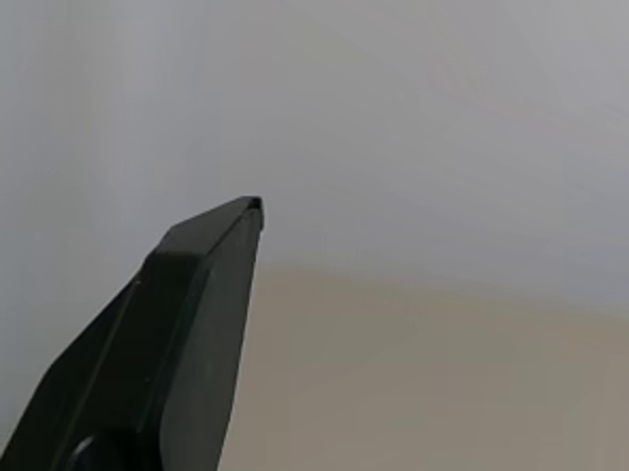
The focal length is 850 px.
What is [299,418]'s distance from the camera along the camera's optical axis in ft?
2.14

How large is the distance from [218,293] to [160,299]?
11 mm

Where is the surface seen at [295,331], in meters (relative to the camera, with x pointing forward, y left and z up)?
(0.834, 0.017, -0.093)

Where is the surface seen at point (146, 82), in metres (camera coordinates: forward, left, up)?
(0.925, 0.178, 0.166)

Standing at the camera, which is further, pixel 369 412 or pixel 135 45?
pixel 135 45

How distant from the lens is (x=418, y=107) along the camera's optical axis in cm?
90.2

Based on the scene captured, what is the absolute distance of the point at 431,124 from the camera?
0.91 m

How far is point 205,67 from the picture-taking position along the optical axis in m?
0.93

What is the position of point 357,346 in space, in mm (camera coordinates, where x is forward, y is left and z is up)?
(809, -42, -105)

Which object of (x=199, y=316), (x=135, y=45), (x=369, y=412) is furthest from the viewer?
(x=135, y=45)

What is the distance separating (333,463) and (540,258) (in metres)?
0.44

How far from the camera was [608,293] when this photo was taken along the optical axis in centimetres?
92.7

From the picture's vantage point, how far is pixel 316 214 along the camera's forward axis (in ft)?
3.17

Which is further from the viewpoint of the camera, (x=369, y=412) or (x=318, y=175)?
(x=318, y=175)

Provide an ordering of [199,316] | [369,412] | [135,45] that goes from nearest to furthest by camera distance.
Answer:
1. [199,316]
2. [369,412]
3. [135,45]

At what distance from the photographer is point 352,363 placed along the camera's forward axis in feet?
2.53

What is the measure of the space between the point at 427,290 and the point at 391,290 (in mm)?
43

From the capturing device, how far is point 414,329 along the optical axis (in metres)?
0.87

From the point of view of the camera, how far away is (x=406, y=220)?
37.36 inches

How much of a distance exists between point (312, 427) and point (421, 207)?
1.205 ft

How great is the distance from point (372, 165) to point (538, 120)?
19.0 cm

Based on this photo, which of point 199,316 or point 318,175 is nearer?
point 199,316

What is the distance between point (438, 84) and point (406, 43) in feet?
0.18
